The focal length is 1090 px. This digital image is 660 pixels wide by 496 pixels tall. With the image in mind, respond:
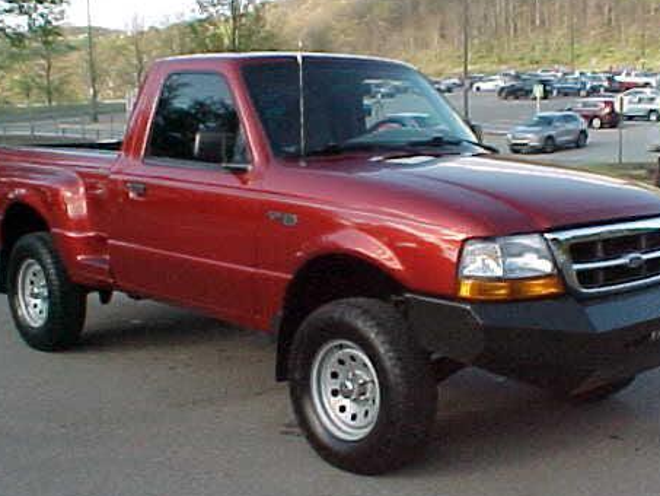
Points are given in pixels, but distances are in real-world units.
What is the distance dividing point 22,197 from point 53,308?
0.86m

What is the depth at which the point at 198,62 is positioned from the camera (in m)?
6.42

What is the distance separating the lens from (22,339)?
8076mm

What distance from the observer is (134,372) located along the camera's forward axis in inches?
281

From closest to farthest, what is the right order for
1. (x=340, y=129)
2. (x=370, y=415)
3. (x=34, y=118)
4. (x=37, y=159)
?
1. (x=370, y=415)
2. (x=340, y=129)
3. (x=37, y=159)
4. (x=34, y=118)

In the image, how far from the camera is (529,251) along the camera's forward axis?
15.7 feet

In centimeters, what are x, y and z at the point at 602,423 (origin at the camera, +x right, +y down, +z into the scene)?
(149, 96, 593)

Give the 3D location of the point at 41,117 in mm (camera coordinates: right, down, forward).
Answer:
(-21086, -9530, 79649)

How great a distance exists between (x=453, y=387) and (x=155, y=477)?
2203mm

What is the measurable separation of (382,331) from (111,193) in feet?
8.41

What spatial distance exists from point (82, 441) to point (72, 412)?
1.81 ft

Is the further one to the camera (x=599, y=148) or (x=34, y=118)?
(x=34, y=118)

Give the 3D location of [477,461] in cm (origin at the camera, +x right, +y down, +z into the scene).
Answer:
(72, 105, 532)

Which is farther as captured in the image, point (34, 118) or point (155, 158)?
point (34, 118)

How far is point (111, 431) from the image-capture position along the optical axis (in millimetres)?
5902

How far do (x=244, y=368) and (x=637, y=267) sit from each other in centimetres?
298

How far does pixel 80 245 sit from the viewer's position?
281 inches

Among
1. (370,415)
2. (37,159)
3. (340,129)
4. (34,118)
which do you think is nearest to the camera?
(370,415)

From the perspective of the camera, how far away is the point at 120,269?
685 centimetres

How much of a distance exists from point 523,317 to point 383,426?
32.3 inches

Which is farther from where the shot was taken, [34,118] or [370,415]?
[34,118]

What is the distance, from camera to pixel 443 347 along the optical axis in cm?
481

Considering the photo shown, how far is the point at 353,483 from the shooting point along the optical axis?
5.06 metres
